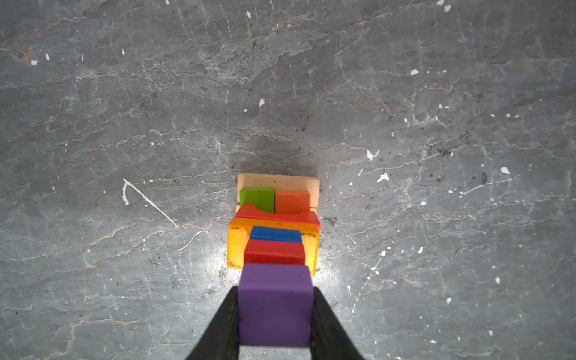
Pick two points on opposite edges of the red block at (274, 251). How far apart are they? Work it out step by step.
Real span ≈ 3.0 cm
Endpoints: (244, 251), (304, 252)
Apparent span = √((304 − 244)² + (252 − 251)²) = 60 px
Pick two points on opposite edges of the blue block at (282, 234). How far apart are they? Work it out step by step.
Real span ≈ 2.9 cm
Endpoints: (251, 232), (301, 236)
Apparent span = √((301 − 251)² + (236 − 232)²) = 50 px
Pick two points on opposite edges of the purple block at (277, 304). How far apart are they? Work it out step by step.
Real span ≈ 3.0 cm
Endpoints: (238, 303), (312, 306)
Apparent span = √((312 − 238)² + (306 − 303)²) = 74 px
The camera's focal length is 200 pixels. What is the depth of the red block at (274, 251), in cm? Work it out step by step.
Depth = focal length × real span / apparent span = 200 × 3.0 / 60 = 10.0 cm
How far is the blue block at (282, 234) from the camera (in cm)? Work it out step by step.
Depth = focal length × real span / apparent span = 200 × 2.9 / 50 = 11.6 cm
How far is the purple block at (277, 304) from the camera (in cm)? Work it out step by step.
Depth = focal length × real span / apparent span = 200 × 3.0 / 74 = 8.1 cm
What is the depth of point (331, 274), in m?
0.208
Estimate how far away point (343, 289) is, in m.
0.210
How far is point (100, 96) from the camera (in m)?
0.190
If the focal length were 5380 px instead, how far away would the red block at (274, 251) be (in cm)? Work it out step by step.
Depth = focal length × real span / apparent span = 5380 × 3.0 / 60 = 269.0 cm
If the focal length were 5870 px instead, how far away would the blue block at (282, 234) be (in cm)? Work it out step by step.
Depth = focal length × real span / apparent span = 5870 × 2.9 / 50 = 340.5 cm
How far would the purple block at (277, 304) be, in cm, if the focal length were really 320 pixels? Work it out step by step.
Depth = focal length × real span / apparent span = 320 × 3.0 / 74 = 13.0 cm
